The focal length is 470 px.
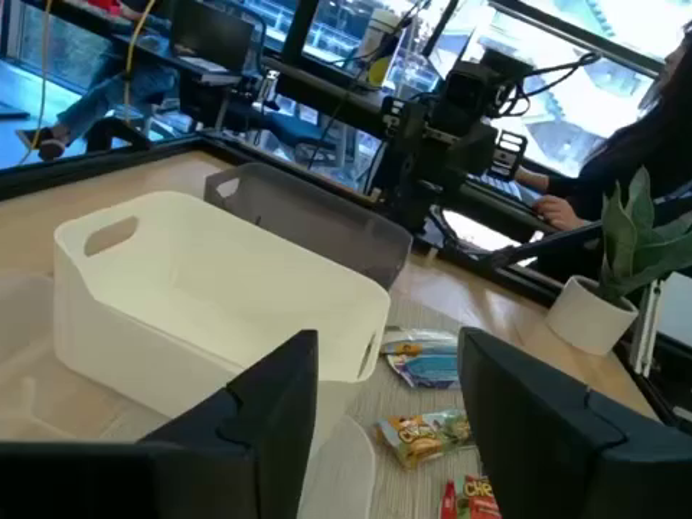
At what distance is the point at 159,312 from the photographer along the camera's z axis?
1.171 feet

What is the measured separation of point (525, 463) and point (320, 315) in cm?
31.2

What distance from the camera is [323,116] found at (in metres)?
1.176

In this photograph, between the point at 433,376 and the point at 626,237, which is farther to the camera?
the point at 626,237

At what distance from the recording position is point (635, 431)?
0.060 m

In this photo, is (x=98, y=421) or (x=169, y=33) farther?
(x=169, y=33)

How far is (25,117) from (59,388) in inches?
128.65

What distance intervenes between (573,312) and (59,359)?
2.029 ft

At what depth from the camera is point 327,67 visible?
1.116m

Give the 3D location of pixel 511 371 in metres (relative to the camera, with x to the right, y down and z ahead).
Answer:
(0.028, 0.019, 0.080)

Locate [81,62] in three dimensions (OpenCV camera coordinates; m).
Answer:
(-1.804, -1.341, 3.124)

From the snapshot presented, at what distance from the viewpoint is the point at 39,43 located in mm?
3273

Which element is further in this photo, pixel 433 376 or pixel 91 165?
pixel 91 165

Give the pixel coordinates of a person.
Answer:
(676, 130)

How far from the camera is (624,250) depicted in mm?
614

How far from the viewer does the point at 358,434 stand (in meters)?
0.330

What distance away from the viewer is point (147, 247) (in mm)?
343

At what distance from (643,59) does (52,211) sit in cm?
350.0
